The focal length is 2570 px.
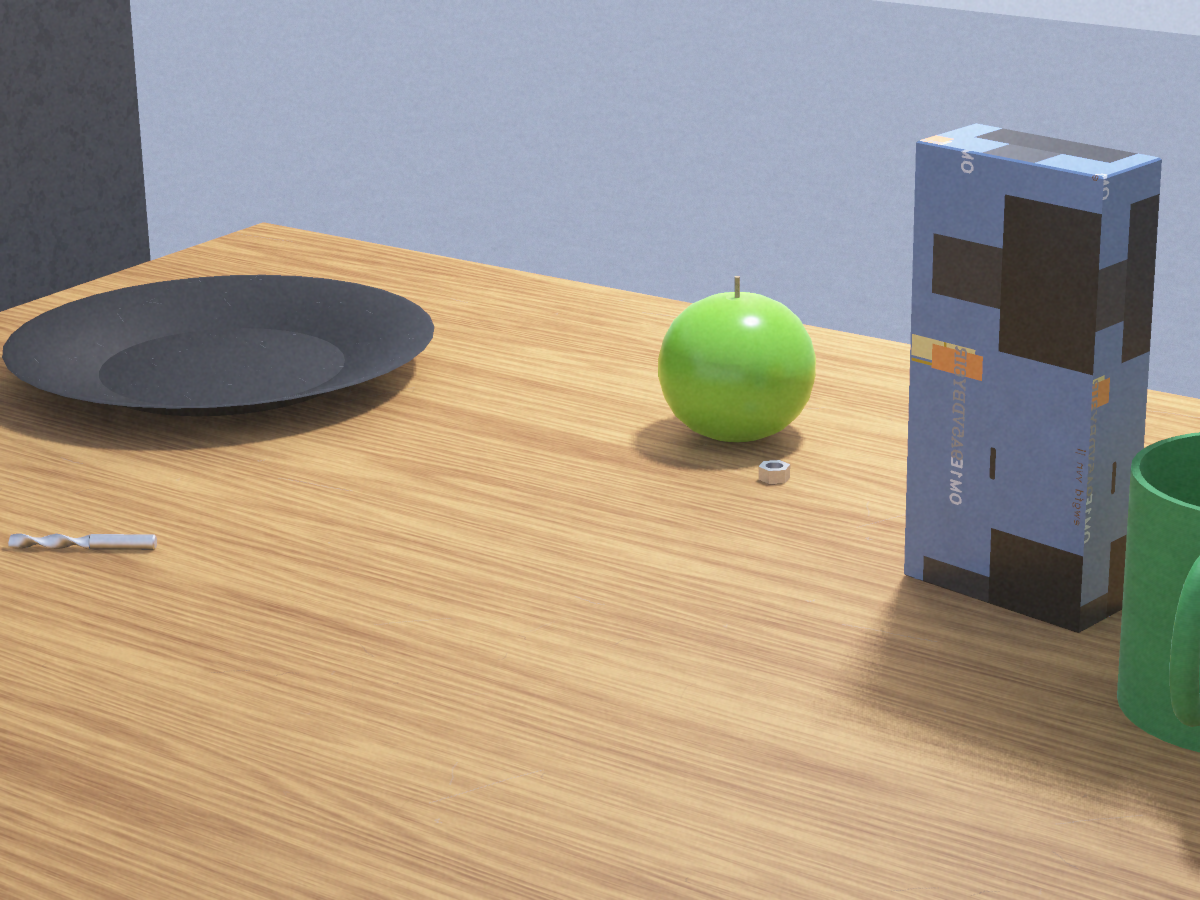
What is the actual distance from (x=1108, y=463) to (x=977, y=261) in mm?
94

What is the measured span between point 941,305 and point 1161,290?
9.653 ft

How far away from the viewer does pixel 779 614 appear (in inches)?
40.96

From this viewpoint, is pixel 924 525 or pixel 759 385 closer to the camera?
pixel 924 525

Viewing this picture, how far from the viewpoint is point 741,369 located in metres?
1.187

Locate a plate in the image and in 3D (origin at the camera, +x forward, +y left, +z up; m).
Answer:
(218, 343), at (1.369, 0.203, 0.057)

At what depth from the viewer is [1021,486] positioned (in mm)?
1018

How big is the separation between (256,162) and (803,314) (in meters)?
1.336

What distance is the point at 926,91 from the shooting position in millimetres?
5152

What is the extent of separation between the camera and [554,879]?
84.6cm

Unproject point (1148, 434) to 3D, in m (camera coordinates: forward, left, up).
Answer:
(1.229, -0.262, 0.007)

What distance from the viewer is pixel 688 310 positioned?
1214 mm

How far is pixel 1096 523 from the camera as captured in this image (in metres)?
1.007

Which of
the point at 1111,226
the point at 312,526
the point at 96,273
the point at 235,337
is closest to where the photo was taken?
the point at 1111,226

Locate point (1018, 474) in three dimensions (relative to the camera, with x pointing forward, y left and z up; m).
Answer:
(1.018, -0.166, -0.010)

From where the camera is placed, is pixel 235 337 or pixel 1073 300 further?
pixel 235 337

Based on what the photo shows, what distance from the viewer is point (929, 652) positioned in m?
1.005

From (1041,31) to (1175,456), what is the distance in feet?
16.004
